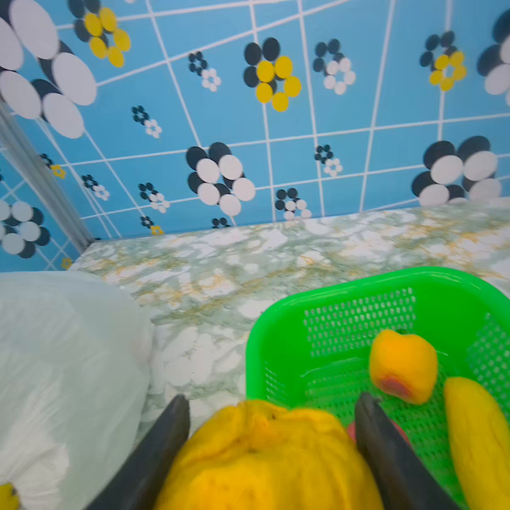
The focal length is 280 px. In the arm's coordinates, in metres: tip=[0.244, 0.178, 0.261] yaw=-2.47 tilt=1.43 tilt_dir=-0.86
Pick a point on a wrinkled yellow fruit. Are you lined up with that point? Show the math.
Wrinkled yellow fruit: pixel (268, 457)
Spot straight below the gripper: (263, 408)
Offset right in the picture ≈ 0.005 m
Offset up in the picture ≈ -0.019 m
Picture right, in the arm's axes = (cos(yaw), sin(yaw)) = (cos(-2.47), sin(-2.47)) = (-0.783, -0.622)
Picture up, in the arm's axes = (-sin(yaw), cos(yaw)) = (0.622, -0.783)
Move = offset right * picture right + offset up * picture up = 0.005 * (-0.783, -0.622) + (-0.019) * (0.622, -0.783) = (-0.016, 0.012) m
Goal = tip + move = (0.244, 0.178) + (-0.016, 0.012) = (0.228, 0.190) m
Length of the move = sqrt((-0.016)^2 + 0.012^2) = 0.02000 m
Lined up (within 0.02 m)? 0.02000 >= 0.02, so no
